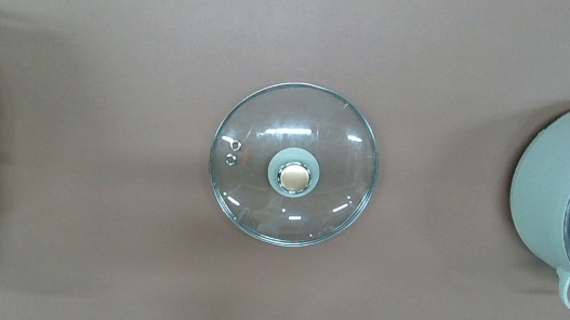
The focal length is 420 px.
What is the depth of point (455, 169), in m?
0.595
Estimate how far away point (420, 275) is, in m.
0.637
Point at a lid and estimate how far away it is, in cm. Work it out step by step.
Location: (294, 156)
Edge pixels: (210, 164), (376, 164)
Span in pixels = 376 - 210 = 166 px
Actual span: about 23.6 cm
Depth = focal length * actual span / span in pixels = 420 * 23.6 / 166 = 59.7 cm
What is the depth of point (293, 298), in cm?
65.2
